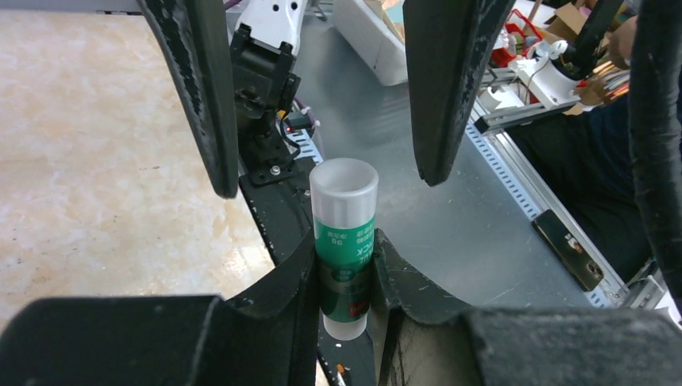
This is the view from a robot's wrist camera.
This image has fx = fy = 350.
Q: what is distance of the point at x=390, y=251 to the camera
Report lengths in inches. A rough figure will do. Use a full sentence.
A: Seen from the camera, the point at x=390, y=251 lies at a depth of 5 in.
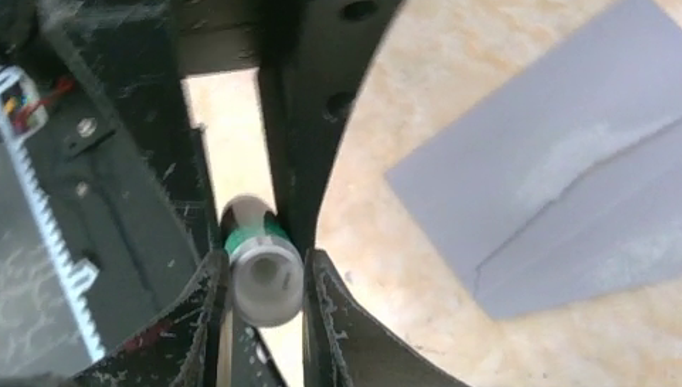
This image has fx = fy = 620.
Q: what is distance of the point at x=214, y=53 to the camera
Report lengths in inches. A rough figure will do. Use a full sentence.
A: Seen from the camera, the point at x=214, y=53 lies at a depth of 6 in.
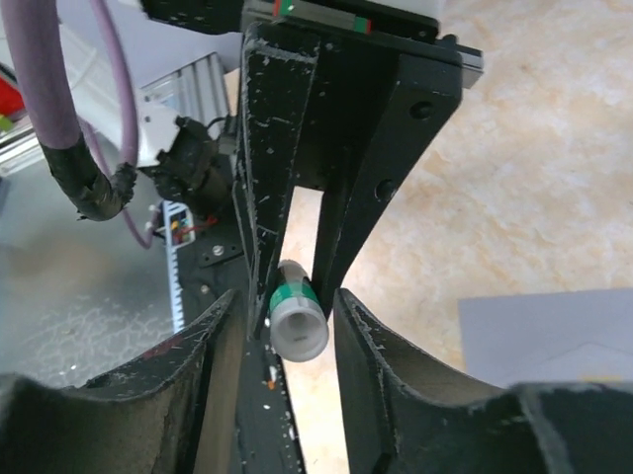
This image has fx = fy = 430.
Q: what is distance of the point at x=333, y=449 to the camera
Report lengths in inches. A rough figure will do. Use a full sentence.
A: Seen from the camera, the point at x=333, y=449 lies at a depth of 17 in.
